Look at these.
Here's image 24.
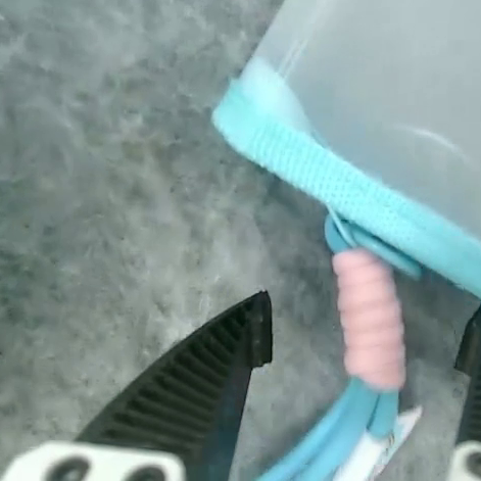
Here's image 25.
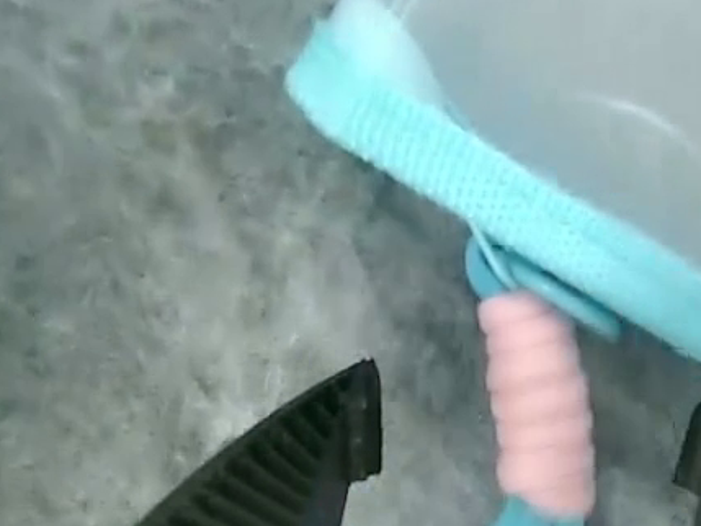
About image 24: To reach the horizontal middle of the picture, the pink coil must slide left.
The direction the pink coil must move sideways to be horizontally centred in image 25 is left.
